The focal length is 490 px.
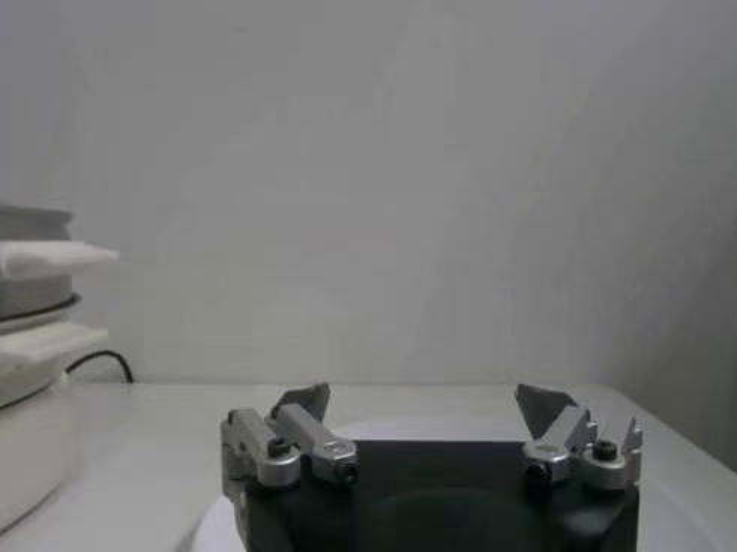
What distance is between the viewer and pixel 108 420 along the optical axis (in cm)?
55.1

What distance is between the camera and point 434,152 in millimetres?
635

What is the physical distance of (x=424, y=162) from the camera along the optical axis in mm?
637

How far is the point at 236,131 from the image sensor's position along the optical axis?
64.1cm

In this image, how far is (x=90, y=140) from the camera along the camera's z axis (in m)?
0.652

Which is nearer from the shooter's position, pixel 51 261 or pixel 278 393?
pixel 51 261

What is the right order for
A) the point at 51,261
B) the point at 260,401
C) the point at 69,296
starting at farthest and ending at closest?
1. the point at 260,401
2. the point at 69,296
3. the point at 51,261

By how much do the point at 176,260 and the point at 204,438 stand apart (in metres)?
0.259

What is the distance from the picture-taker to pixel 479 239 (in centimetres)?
64.7

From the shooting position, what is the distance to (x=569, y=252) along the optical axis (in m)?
0.646

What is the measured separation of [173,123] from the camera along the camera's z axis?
644 millimetres

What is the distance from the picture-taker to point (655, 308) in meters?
0.651

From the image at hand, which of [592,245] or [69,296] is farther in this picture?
[592,245]

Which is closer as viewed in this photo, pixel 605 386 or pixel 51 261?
pixel 51 261

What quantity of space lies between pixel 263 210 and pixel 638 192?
499mm

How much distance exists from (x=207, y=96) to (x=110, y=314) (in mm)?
314

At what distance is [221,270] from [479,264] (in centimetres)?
34.3

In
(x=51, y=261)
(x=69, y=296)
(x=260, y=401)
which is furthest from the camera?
(x=260, y=401)

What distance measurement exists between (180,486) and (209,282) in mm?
307

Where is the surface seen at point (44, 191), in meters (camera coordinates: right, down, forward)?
(-0.419, -0.110, 0.662)

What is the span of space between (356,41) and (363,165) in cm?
15.5

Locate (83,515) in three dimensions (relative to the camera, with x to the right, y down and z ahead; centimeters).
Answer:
(-20.9, 17.6, 37.3)

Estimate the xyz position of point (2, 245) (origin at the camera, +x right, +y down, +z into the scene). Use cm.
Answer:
(-22.8, -1.9, 32.0)
